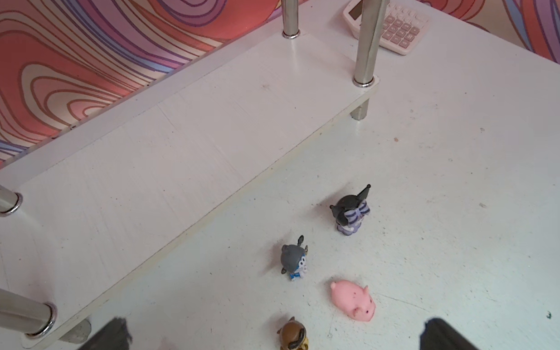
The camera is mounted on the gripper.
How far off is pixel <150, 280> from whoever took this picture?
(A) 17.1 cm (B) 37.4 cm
(B) 37.4 cm
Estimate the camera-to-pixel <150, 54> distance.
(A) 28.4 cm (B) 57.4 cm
(B) 57.4 cm
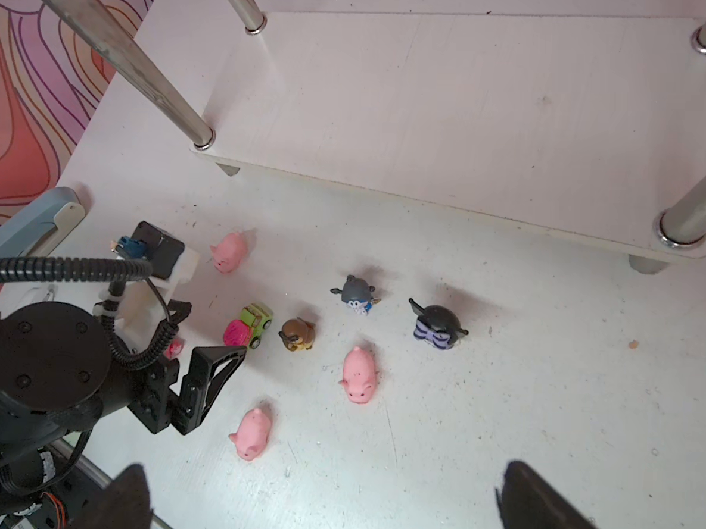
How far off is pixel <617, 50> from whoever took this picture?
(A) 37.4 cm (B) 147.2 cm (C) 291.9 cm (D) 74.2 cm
(A) 37.4 cm
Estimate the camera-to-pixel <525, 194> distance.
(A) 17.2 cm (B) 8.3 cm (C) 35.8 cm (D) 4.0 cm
(C) 35.8 cm
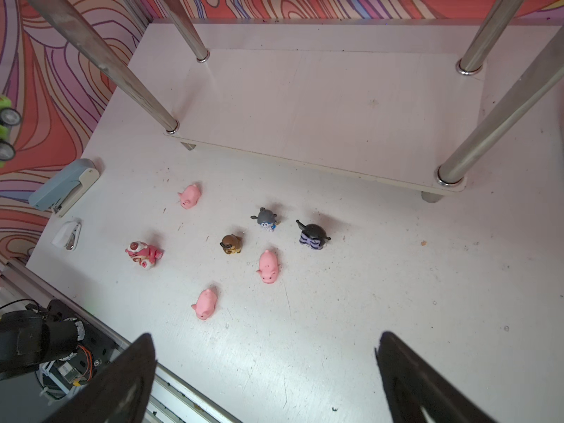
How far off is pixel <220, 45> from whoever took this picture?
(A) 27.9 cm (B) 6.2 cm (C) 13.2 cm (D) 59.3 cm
(D) 59.3 cm
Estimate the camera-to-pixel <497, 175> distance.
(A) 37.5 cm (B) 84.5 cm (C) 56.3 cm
(A) 37.5 cm
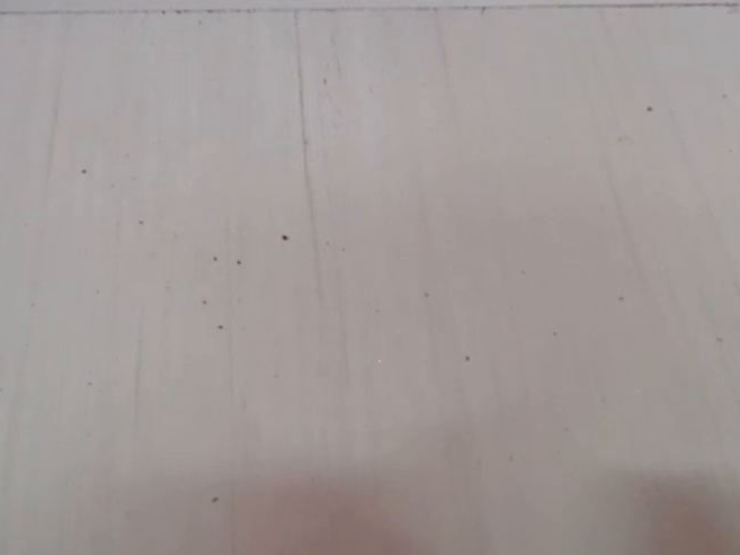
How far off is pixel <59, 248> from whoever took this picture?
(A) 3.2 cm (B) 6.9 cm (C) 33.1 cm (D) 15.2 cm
(D) 15.2 cm
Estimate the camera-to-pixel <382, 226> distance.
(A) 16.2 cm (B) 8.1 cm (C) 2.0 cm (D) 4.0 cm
(A) 16.2 cm
